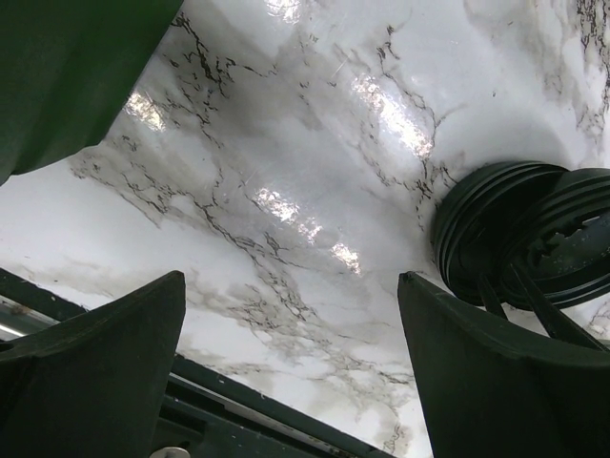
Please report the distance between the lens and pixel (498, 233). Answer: 19.8 centimeters
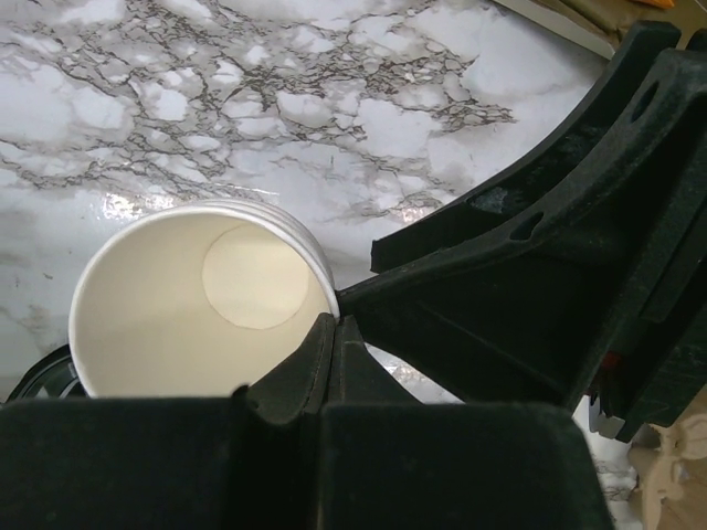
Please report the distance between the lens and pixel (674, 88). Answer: 7.1 centimeters
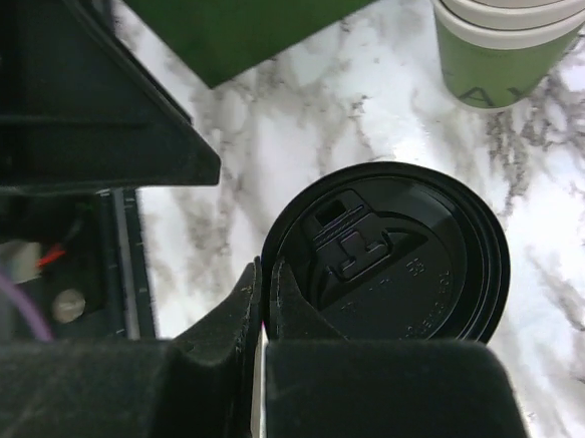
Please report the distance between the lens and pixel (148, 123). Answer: 14.2 centimeters
